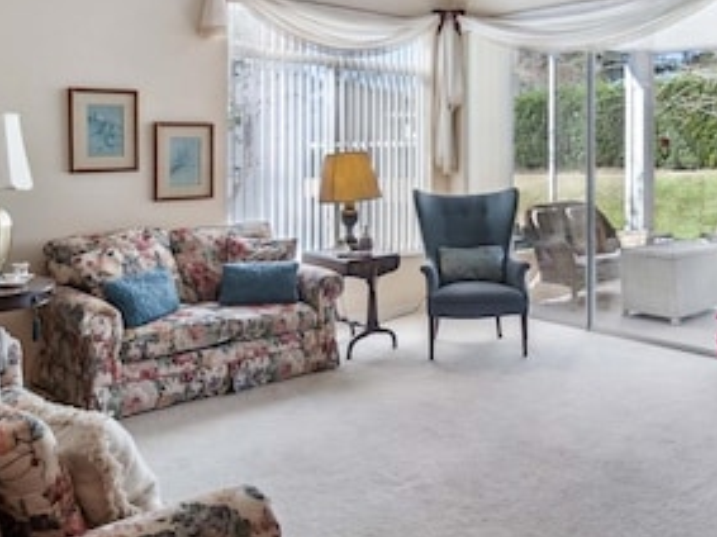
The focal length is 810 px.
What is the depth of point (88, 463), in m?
1.716
